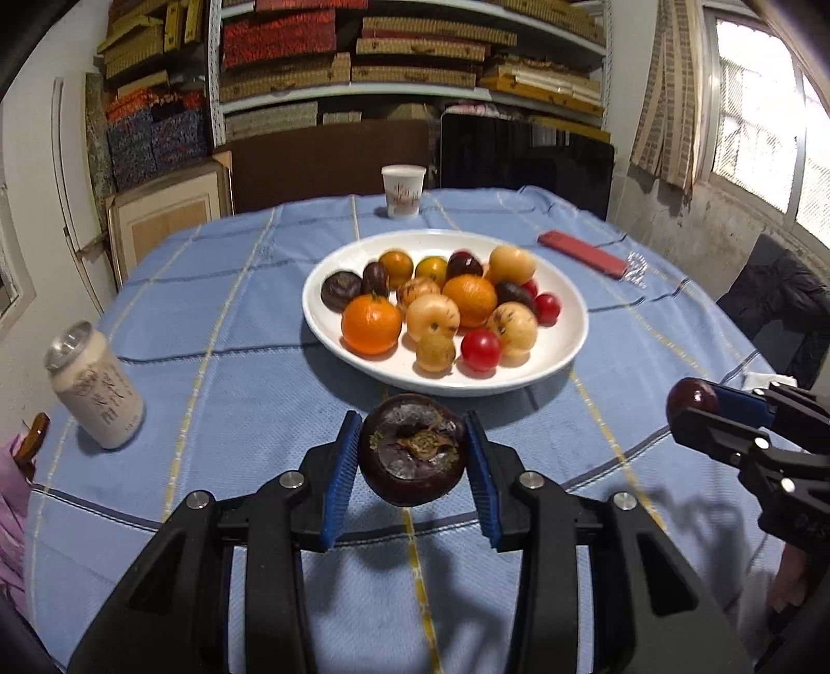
**20 mm of clearance, enough for the fruit located at (370, 324)? True or false?**
False

**How much distance lies between the white plate located at (557, 345) and the paper cup located at (402, 179), point to point in mm?**
357

**Estimate depth: the fruit located at (370, 324). Give it in mm.**
225

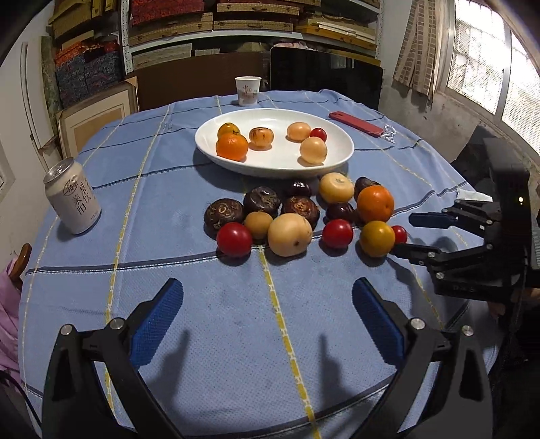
**20 mm of clearance, enough for the pale tan fruit located at (289, 232)? True or false?**
False

**How much distance lies between the small red tomato located at (233, 238) and the pale tan fruit located at (289, 232), point to point in mm?**
49

**Estimate depth: the pale tan fruit located at (289, 232). Give it in mm.**
175

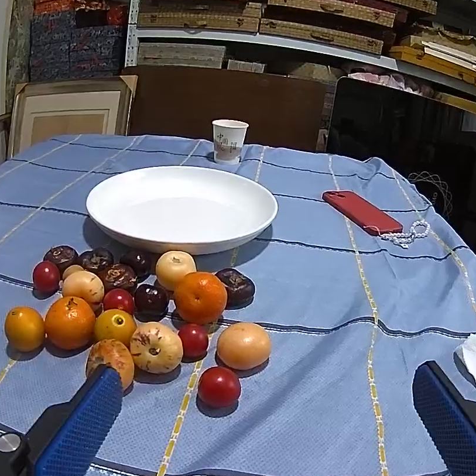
**How much distance lies between the paper cup located at (226, 130) and the white plate located at (197, 210), point to point in mm?**
249

**Estimate depth: the white plate. Give it in mm.**
505

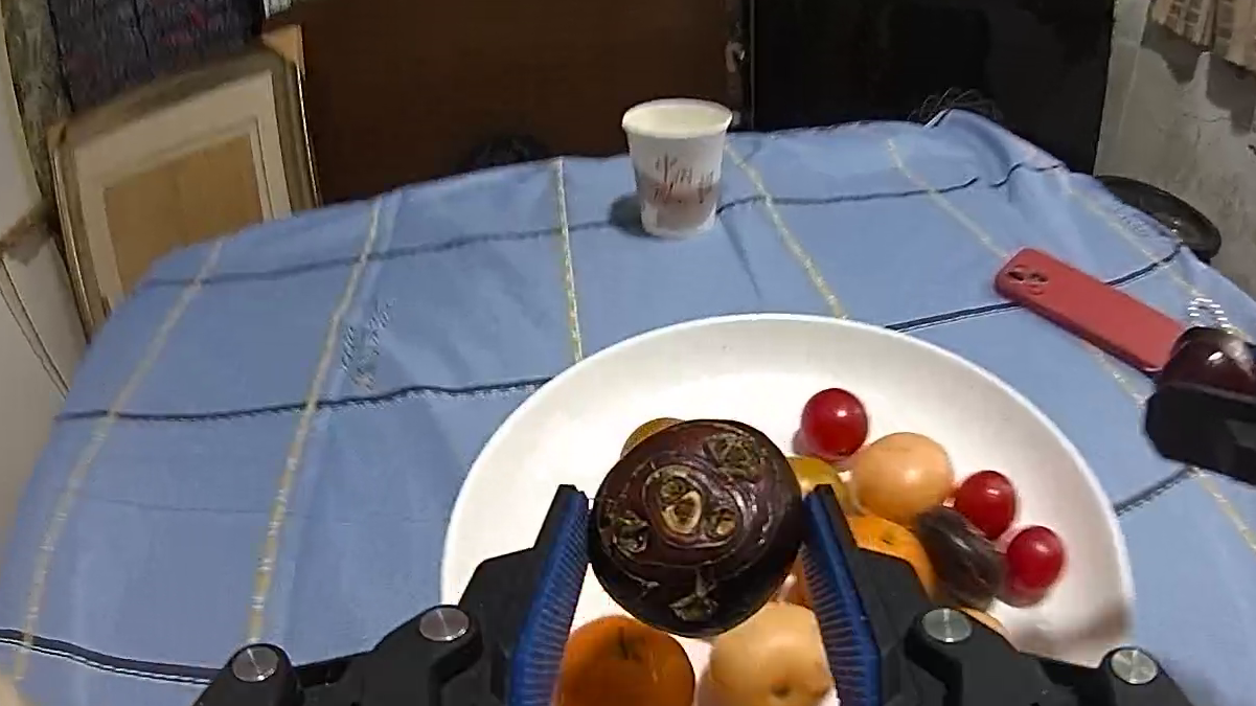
**How much distance lies between the blue cloth located at (263, 447) and the dark brown fruit located at (699, 513), point to point in mm?**
292

**Estimate depth: the blue cloth. Give it in mm.**
286

